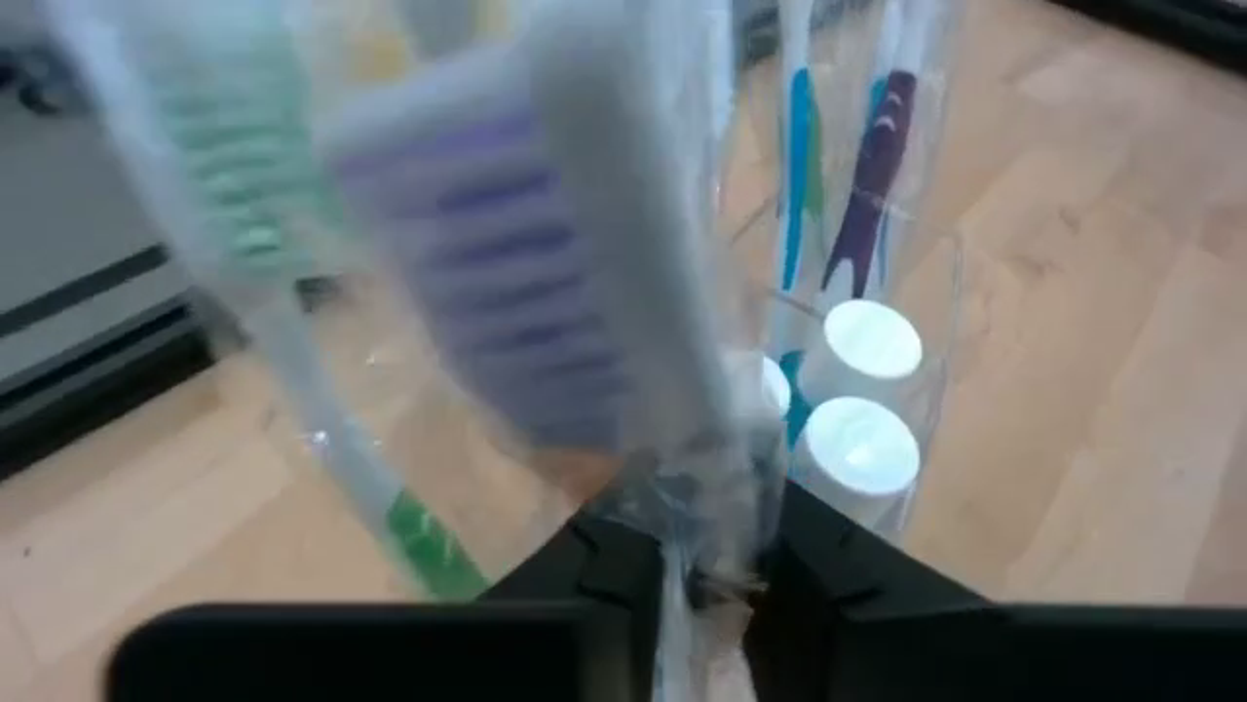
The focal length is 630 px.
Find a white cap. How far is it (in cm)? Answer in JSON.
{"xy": [860, 457], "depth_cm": 11.8}
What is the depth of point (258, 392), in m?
0.224
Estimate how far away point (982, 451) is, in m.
0.238
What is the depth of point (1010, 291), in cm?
29.2
